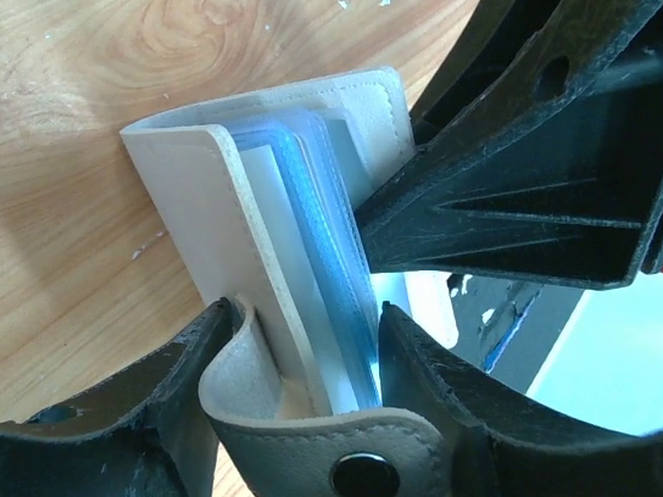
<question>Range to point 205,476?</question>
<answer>11 cm</answer>
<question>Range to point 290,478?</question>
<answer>8 cm</answer>
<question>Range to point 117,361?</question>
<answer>16 cm</answer>
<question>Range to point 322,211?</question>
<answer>12 cm</answer>
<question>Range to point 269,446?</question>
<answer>8 cm</answer>
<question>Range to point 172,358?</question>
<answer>10 cm</answer>
